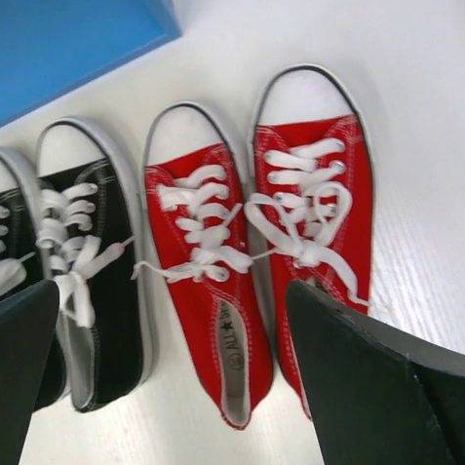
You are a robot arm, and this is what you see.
Input: To pan the camera from the outer black shoe at (90, 231) toward the red shoe at (194, 194), which way should it turn, right or left?
1: right
2: left
Output: 1
Input: Starting your eye at the red shoe at (194, 194) in the image and moving it to the outer black shoe at (90, 231), does your gaze move left or right?
1: left
2: right
Output: 1
